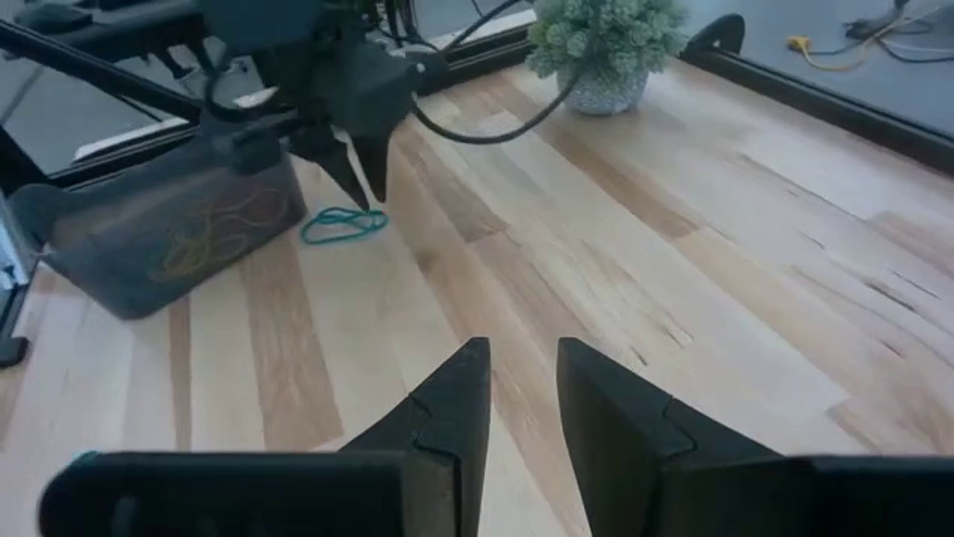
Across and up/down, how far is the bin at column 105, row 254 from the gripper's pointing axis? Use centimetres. The gripper should go 27.8 centimetres to the left and 5.3 centimetres down.
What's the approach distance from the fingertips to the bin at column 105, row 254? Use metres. Around 0.228 metres to go.
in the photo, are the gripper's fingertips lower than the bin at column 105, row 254 Yes.
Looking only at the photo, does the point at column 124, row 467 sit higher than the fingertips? No.
